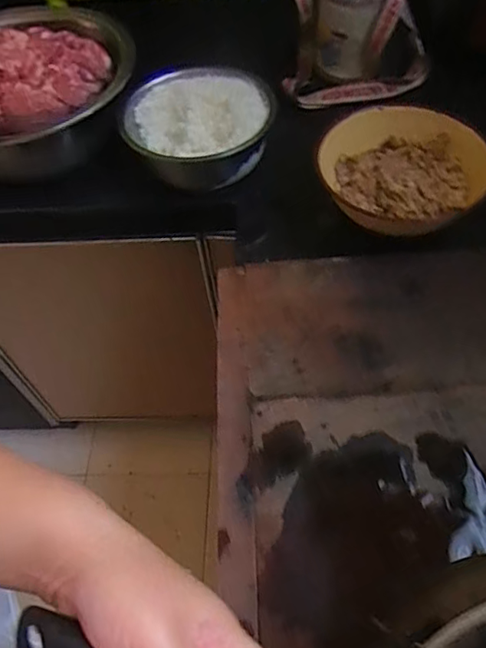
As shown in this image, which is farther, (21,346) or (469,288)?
(21,346)

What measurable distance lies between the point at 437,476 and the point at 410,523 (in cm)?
4.5

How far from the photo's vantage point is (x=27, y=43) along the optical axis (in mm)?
700

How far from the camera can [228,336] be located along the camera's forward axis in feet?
1.66

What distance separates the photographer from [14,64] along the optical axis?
2.206ft

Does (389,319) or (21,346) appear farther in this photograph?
(21,346)

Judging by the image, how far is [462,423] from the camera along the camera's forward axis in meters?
0.45

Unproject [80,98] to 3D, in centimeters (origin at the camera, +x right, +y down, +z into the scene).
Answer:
(-21.1, -29.3, 71.1)

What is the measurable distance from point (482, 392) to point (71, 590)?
1.194 ft

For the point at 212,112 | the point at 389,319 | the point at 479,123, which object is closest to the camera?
the point at 389,319

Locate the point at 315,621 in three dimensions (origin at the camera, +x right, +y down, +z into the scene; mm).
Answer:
(51, 208, 371)

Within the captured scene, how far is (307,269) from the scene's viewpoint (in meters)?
0.55

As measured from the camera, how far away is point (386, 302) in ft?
1.71

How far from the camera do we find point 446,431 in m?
0.45

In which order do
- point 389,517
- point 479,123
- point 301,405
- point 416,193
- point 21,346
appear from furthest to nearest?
point 21,346, point 479,123, point 416,193, point 301,405, point 389,517

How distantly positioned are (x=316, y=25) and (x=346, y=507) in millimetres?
647

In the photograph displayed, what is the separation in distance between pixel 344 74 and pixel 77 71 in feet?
1.19

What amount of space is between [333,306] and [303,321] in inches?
1.36

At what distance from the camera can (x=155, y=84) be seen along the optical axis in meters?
0.69

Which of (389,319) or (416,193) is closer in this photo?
(389,319)

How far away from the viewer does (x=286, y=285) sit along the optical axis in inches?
21.22

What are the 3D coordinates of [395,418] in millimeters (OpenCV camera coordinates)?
(130, 81, 452)

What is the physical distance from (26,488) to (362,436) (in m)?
0.27
